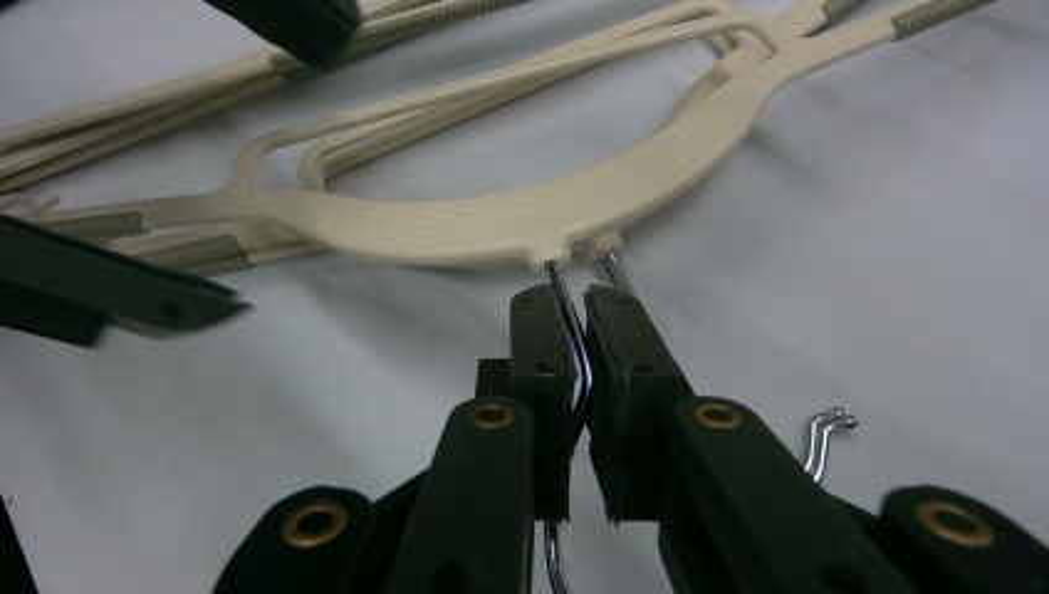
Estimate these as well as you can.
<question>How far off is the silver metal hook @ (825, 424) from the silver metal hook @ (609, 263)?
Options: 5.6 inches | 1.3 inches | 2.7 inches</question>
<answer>2.7 inches</answer>
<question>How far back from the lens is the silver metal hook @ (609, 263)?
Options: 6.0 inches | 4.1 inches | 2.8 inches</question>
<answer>6.0 inches</answer>
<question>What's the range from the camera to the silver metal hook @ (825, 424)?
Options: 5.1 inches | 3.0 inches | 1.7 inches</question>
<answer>5.1 inches</answer>
